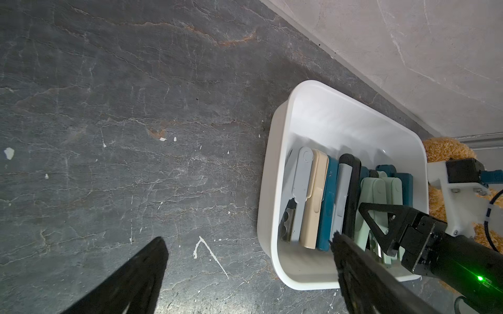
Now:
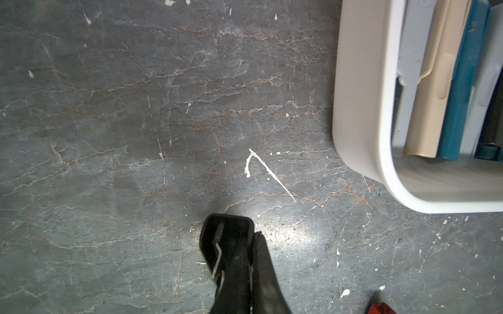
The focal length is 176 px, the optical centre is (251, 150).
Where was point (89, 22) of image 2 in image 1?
[105, 146]
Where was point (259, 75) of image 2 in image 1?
[213, 185]
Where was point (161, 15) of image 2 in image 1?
[155, 146]
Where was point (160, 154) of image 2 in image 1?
[130, 239]
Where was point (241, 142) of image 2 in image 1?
[194, 231]
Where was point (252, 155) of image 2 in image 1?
[201, 240]
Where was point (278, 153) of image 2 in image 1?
[220, 240]
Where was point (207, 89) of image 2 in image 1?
[176, 193]
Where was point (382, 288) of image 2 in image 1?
out of view
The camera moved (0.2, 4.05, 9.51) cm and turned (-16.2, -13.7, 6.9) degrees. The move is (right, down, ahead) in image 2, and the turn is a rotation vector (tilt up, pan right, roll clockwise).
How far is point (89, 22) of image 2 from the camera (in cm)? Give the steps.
Match in image 1: (105, 146)
Lens distortion: small, but non-square pixels can throw off triangulation
Depth by eye ≈ 12.8 cm
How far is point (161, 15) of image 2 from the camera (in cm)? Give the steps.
Match in image 1: (155, 146)
Lens distortion: small, but non-square pixels can throw off triangulation
Depth by eye ≈ 13.6 cm
